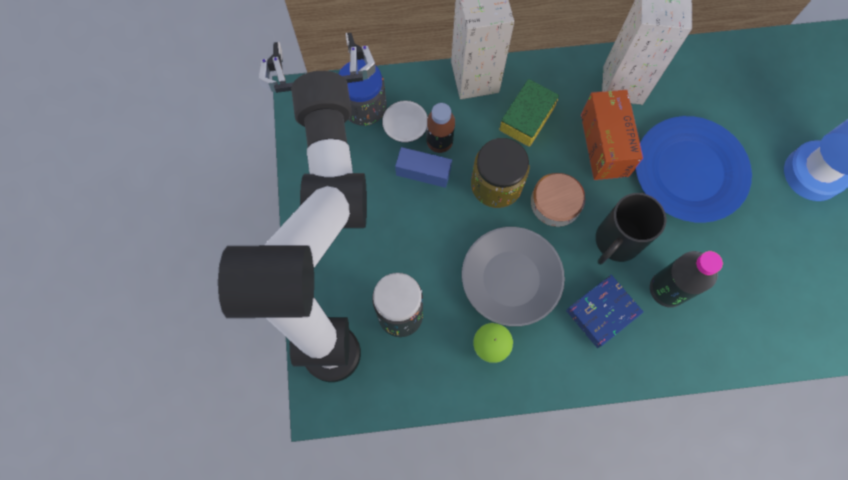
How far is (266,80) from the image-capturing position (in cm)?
82.7

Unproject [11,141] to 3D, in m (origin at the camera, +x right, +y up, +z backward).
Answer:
(-1.295, 0.309, -2.045)

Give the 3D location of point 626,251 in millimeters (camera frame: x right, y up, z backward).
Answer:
(314, -18, -1011)

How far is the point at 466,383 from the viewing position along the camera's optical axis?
3.304 ft

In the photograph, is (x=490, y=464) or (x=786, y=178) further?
(x=490, y=464)

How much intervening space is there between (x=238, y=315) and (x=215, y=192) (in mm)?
1508

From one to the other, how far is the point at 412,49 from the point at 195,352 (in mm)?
1042

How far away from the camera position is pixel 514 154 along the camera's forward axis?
1.013 meters

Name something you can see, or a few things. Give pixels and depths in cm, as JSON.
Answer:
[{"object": "bottle", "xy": [440, 128], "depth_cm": 104.6}, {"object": "plate", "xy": [694, 169], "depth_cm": 111.0}]

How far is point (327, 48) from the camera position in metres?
1.709

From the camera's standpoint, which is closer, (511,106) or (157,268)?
(511,106)

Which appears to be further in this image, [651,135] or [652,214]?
[651,135]

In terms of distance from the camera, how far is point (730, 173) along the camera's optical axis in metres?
1.104

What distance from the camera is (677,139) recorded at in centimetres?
112.5

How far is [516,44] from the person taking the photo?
5.880 ft

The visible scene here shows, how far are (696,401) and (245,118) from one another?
1588 mm

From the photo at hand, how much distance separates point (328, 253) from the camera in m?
1.069

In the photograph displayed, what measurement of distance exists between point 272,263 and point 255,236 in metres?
1.437
